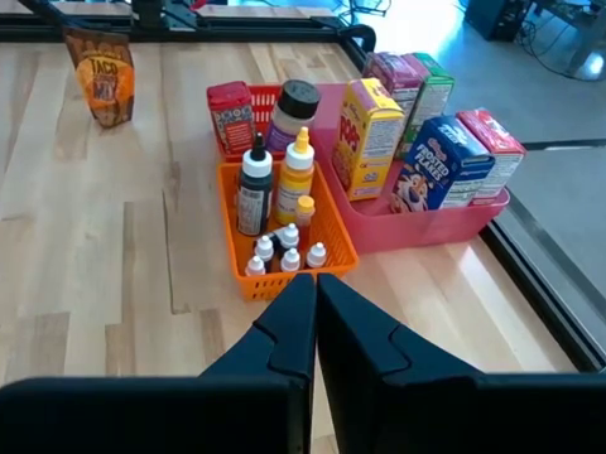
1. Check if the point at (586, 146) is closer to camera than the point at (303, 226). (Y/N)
N
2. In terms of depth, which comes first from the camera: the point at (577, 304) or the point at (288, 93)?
the point at (288, 93)
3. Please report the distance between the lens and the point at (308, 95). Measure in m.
0.442 m
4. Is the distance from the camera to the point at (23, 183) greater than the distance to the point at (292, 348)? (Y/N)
Y
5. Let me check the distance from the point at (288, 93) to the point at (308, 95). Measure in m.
0.022 m
